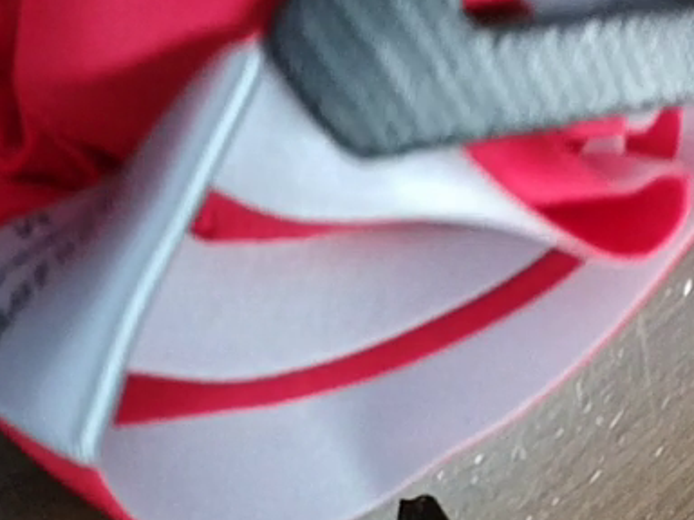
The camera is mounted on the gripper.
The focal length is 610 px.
Give me the direct distance from pixel (x=315, y=105) to pixel (x=219, y=405). I need it in m. A rough figure will do.
Answer:
0.04 metres
Along the viewing direction, how far away is pixel (x=219, y=405)? I need it in m. A rough figure will do.
Answer:
0.07 metres
How far off is pixel (x=282, y=241) from whoever took this picture? I need it in m. A rough figure will do.
Answer:
0.08 metres
